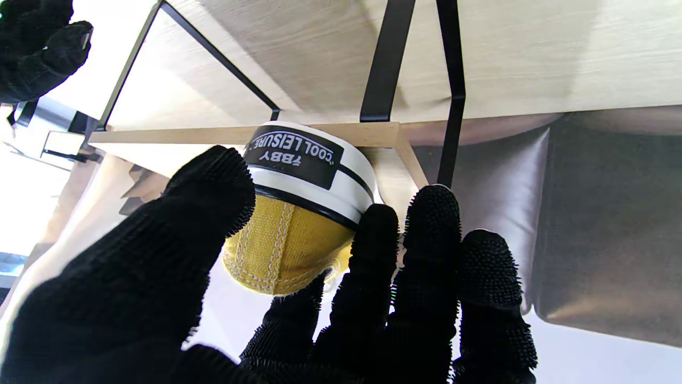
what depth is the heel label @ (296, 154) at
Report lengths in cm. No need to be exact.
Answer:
about 11 centimeters
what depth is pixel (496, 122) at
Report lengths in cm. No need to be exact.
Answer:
about 33 centimeters
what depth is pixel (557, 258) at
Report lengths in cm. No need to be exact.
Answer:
about 28 centimeters
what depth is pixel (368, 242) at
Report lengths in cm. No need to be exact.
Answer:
about 12 centimeters
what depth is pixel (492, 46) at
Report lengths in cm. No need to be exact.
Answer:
about 25 centimeters
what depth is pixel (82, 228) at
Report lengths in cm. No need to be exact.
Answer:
about 70 centimeters
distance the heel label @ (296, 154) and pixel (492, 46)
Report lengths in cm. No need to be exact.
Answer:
about 23 centimeters
